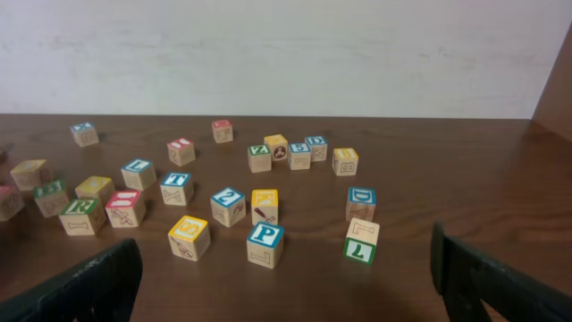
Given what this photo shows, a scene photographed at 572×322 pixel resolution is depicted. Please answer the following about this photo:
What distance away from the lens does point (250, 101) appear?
611 millimetres

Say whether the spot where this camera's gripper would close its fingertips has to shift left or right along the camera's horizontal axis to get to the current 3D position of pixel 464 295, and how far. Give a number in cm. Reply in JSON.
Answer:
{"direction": "right", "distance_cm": 5.3}

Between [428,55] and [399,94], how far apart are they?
9.1 cm

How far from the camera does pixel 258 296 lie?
26.8 centimetres

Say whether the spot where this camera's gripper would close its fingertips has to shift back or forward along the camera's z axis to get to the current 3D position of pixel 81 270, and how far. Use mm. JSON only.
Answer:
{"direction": "back", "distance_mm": 22}

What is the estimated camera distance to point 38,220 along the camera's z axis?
0.344 m

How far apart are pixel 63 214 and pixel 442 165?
1.731ft

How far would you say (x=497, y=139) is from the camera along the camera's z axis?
557mm

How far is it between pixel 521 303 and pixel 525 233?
0.377 metres

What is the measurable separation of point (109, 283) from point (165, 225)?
28.6 centimetres

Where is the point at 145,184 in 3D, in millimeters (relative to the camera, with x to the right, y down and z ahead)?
(-188, 34, 394)

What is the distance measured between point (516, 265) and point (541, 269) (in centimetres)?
2.4

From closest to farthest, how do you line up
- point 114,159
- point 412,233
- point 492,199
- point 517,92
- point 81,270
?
point 81,270 < point 412,233 < point 492,199 < point 114,159 < point 517,92

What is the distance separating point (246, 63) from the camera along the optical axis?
571mm

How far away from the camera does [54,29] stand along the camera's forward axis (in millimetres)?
532

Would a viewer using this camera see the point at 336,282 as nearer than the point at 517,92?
Yes

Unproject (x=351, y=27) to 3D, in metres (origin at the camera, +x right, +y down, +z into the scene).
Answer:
(0.128, -0.248, 0.542)

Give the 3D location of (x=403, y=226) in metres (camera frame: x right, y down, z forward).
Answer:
(0.146, 0.081, 0.351)

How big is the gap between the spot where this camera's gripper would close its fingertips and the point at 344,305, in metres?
0.202

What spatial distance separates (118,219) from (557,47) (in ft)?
2.708

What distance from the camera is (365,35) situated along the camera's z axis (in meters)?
0.550

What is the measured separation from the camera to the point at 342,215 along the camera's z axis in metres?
0.365

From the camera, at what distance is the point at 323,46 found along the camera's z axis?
559 mm

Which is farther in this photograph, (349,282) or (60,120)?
(60,120)

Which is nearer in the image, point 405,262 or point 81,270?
point 81,270

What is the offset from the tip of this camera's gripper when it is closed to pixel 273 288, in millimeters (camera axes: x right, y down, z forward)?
(-9, 88, 181)

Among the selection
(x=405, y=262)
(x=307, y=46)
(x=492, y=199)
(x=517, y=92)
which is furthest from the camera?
(x=517, y=92)
